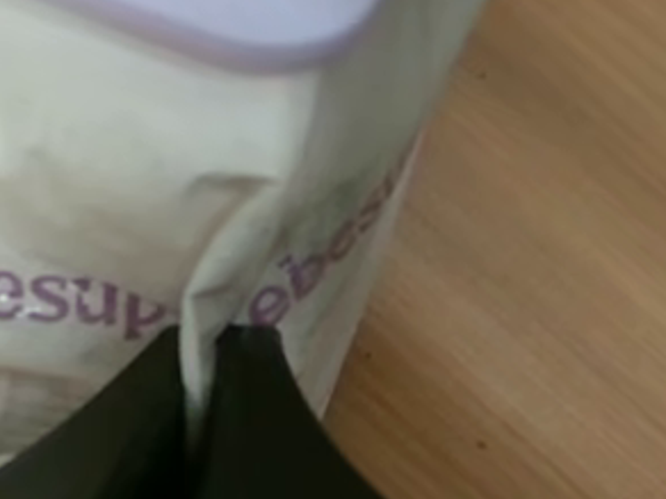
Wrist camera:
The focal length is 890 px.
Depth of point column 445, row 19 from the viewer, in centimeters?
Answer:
The depth is 14.2cm.
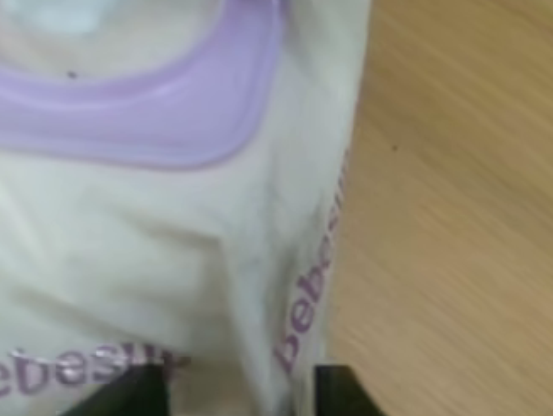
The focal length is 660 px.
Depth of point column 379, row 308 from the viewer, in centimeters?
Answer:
The depth is 19.0cm.
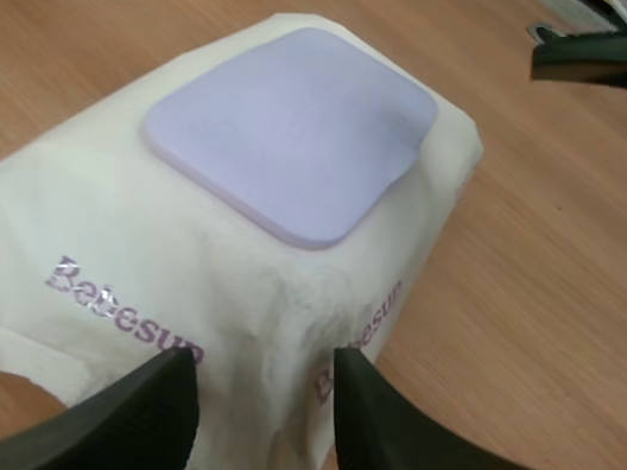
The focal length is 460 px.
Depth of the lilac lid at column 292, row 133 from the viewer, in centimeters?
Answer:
The depth is 14.5cm.
